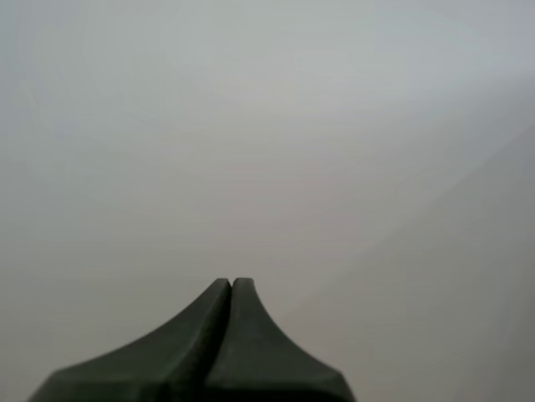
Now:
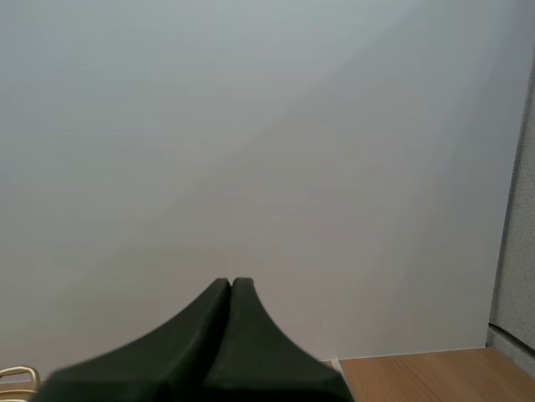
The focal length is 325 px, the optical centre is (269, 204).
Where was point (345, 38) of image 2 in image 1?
[387, 208]
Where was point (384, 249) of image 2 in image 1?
out of view
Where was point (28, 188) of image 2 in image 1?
[49, 363]
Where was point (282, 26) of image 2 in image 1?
[320, 199]
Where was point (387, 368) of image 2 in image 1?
out of view
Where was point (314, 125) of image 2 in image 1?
[354, 297]
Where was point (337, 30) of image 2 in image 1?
[378, 201]
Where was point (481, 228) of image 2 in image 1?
out of view
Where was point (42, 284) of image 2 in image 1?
out of view
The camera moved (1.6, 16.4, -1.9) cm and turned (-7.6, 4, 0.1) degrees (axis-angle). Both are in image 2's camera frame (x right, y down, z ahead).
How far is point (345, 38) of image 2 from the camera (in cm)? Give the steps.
Match in image 1: (387, 208)
Lens distortion: small
Corrected for the turn = (387, 208) rotated by (7.6, -4, -0.1) degrees = (363, 165)
Parallax in y = 165 - 38 = 127 px
Pixels from centre = 165 - 204 = -39 px
Depth = (focal length * move down - pixels from centre * move ahead) / parallax = (325 * 16.4 - (-39) * (-1.9)) / 127 = (5330 - 74.1) / 127 = 5255.9 / 127 = 41.4 cm
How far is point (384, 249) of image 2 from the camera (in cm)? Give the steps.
Match in image 1: out of view, so can't triangulate
Depth by eye: about 48.5 cm
